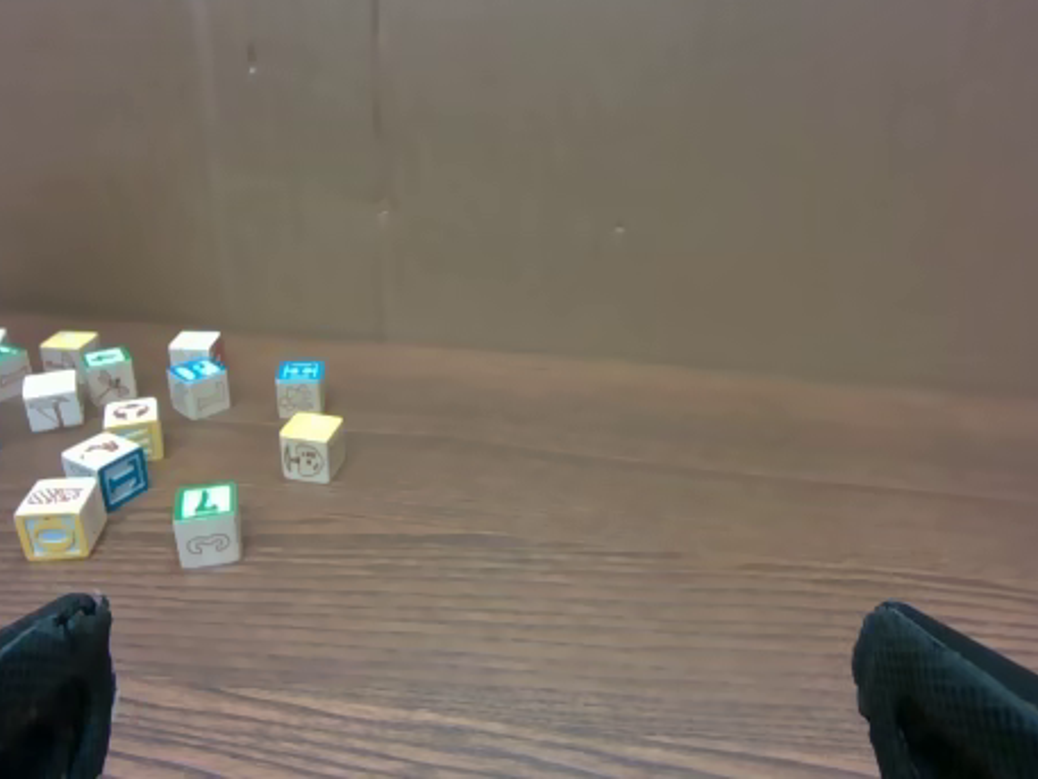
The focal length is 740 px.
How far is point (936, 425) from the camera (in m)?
0.551
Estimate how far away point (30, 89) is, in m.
0.593
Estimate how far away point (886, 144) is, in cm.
53.8
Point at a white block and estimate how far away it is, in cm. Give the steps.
Location: (205, 509)
Endpoints: (201, 487), (213, 563)
Size in the image = √((213 - 201)² + (563 - 487)²) = 77 px
True size ≈ 3.9 cm
Depth = focal length × true size / size in the image = 740 × 3.9 / 77 = 37.5 cm
